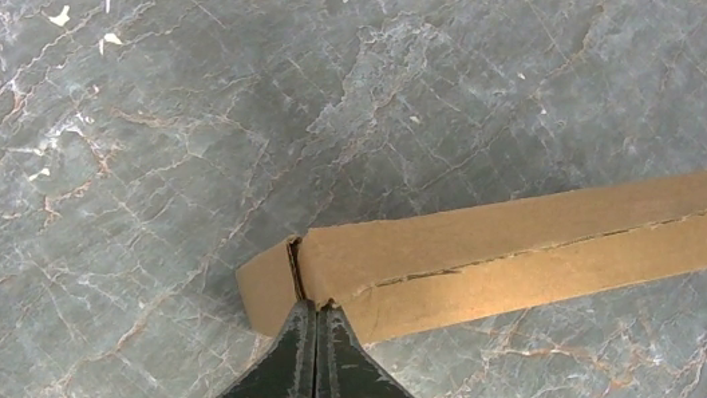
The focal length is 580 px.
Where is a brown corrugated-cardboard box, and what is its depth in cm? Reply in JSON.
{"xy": [421, 274], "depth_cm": 14.7}
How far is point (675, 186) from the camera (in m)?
0.19
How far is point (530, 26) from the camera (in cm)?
33.7
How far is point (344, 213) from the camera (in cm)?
29.6
